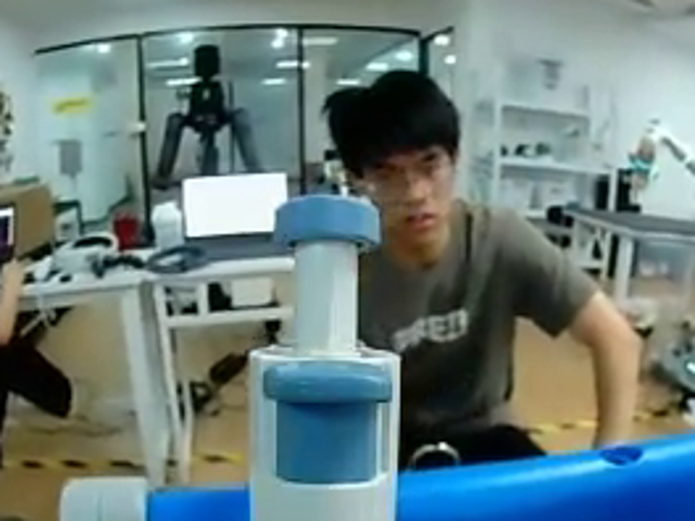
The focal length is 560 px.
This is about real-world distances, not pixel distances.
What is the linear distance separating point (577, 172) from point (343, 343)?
16.414ft

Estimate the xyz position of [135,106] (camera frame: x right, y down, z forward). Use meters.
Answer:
(-2.039, -1.614, 5.160)

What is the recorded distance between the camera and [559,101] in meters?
4.466

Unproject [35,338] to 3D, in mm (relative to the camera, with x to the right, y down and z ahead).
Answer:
(-1929, 405, 3068)

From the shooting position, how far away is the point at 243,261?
1621 millimetres

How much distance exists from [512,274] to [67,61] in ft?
17.775

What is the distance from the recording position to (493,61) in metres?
4.348

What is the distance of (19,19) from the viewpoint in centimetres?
433.9

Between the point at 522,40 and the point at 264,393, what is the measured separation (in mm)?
4905

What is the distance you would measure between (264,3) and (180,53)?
95.1 centimetres

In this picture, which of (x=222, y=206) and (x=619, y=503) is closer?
(x=619, y=503)

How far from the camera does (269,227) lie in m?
1.898

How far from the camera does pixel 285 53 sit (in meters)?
5.303

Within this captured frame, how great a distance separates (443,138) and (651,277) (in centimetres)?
487.9

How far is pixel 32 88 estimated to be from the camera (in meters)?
4.775

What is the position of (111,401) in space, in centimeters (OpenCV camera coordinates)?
(-103.5, 58.8, 224.3)

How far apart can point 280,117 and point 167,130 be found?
2.741 m

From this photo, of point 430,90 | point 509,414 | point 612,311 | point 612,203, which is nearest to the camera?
point 430,90

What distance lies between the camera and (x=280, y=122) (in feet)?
17.895

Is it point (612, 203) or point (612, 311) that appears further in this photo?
point (612, 203)

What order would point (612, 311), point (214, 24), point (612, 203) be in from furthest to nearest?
point (214, 24), point (612, 203), point (612, 311)

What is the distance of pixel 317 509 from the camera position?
76mm
